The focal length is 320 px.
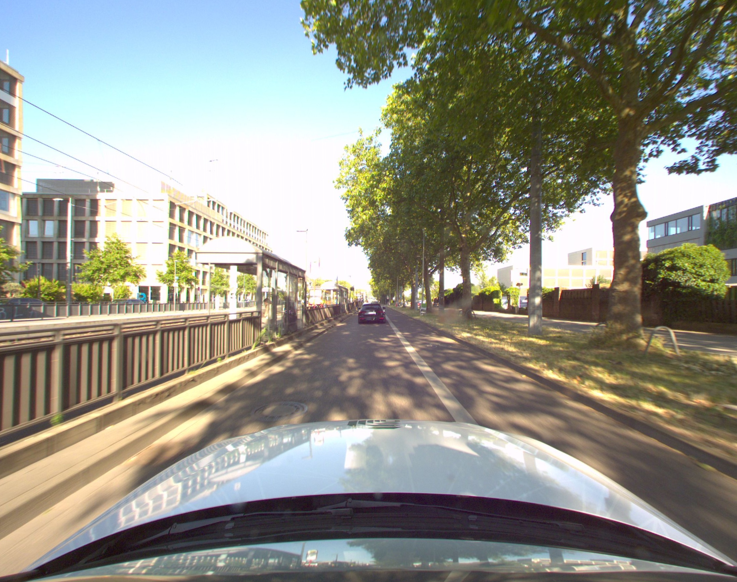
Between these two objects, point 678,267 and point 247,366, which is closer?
point 247,366

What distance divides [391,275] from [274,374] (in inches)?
2286

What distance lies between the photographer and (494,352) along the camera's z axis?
8.25 meters

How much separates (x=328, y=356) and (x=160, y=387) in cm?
457

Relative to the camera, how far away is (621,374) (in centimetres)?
584

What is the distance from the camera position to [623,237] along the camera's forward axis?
8.38 meters

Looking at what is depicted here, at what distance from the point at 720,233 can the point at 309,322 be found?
62043mm

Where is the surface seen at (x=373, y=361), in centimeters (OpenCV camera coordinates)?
(14, 174, 798)

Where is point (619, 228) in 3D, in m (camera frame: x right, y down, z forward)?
(6.62, -1.63, 8.48)

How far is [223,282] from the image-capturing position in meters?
60.9

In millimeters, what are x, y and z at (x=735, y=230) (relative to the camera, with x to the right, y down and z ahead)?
(50398, -8145, 44085)

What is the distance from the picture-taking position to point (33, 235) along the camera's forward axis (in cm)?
5632

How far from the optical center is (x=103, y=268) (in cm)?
3507

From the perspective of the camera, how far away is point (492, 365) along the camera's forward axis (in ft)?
23.7

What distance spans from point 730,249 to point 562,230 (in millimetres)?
40244

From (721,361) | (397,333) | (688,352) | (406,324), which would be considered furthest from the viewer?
(406,324)

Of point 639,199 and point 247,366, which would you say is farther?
point 639,199

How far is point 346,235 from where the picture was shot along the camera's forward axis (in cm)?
2137

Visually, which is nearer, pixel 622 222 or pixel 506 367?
pixel 506 367

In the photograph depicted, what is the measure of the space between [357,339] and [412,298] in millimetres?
40154

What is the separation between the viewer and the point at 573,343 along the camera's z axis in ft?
32.6

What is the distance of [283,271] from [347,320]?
44.4ft

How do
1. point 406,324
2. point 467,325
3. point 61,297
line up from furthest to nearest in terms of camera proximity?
point 61,297 > point 406,324 > point 467,325
